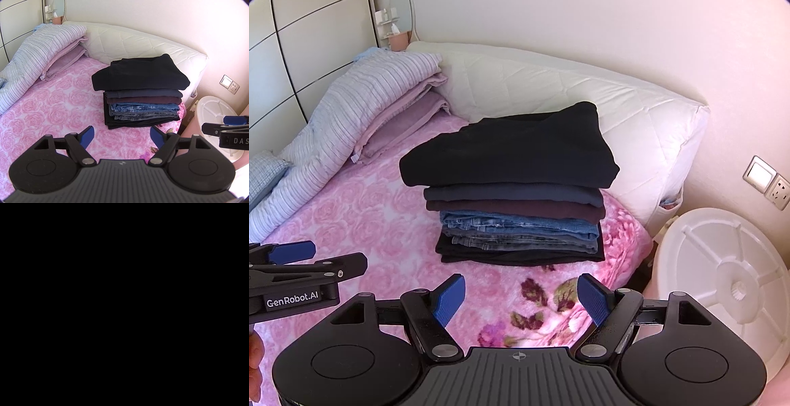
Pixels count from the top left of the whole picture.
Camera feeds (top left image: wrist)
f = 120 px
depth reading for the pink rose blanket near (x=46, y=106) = 0.563m
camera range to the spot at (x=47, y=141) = 0.077m
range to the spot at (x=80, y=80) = 0.726m
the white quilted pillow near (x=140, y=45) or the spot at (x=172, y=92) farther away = the white quilted pillow near (x=140, y=45)
